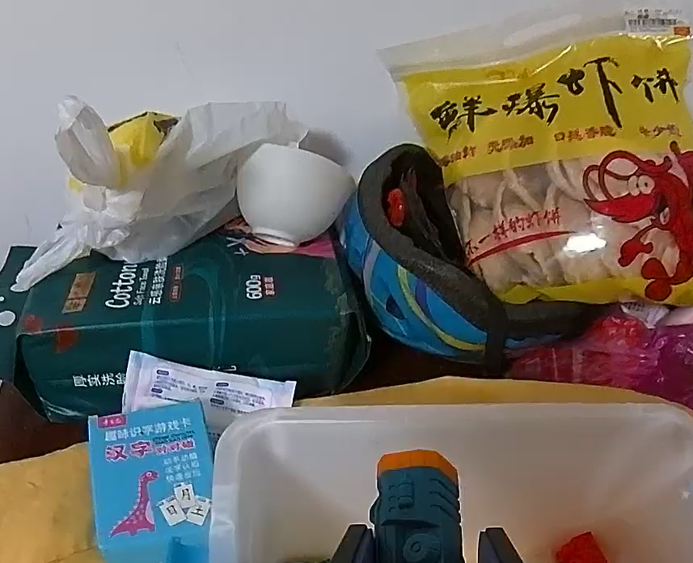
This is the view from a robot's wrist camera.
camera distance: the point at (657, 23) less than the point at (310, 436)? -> no
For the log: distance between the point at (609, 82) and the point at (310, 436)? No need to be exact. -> ~385 mm
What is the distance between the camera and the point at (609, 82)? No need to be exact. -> ~461 mm
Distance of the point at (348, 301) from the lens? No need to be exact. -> ~458 mm
